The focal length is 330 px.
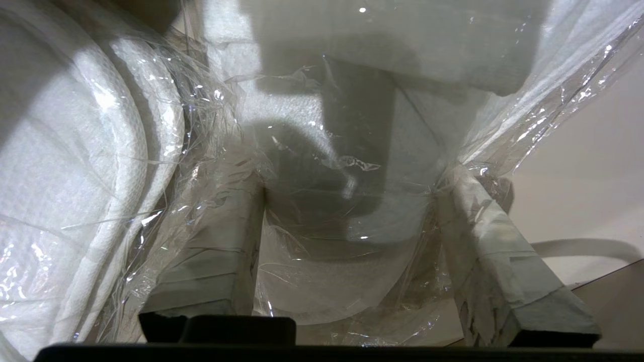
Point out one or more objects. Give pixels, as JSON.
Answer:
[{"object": "white soft block", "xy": [403, 44]}]

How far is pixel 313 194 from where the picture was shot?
0.434 ft
